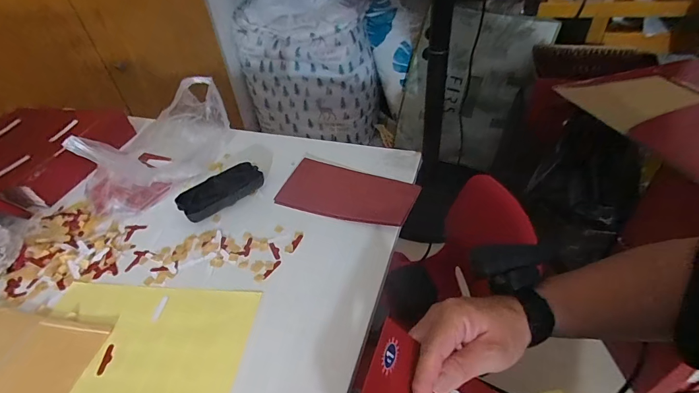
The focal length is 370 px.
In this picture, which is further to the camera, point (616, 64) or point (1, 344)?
point (616, 64)

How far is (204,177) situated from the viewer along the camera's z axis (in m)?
0.537

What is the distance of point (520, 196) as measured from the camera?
85.2 cm

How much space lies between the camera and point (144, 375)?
33.3 cm

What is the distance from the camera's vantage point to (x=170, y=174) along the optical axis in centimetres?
52.2

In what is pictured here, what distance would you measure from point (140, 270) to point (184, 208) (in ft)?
0.282

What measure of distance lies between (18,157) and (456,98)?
3.474 feet

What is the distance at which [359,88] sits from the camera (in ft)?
4.526

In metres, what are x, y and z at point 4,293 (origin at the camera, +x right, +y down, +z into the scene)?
(-0.386, 0.109, 0.411)

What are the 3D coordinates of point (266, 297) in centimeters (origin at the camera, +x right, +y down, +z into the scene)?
(-8.7, 10.6, 38.5)

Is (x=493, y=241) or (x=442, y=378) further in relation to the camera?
(x=493, y=241)

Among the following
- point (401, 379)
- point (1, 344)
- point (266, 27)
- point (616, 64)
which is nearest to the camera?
point (401, 379)

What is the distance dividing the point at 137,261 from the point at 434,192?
39.63 inches

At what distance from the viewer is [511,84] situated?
1.108 m

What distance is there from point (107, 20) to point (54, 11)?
1.251ft

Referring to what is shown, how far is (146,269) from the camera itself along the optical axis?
42.4 cm

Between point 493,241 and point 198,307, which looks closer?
point 198,307

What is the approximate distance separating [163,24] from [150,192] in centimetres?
93.5

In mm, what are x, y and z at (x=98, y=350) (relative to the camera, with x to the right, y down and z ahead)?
(-242, 149, 355)

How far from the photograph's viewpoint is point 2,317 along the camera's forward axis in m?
0.381

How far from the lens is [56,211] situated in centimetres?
50.9

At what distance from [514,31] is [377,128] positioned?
2.068 ft

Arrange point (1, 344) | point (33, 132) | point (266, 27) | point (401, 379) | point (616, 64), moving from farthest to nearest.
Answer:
point (266, 27) > point (616, 64) > point (33, 132) > point (1, 344) > point (401, 379)
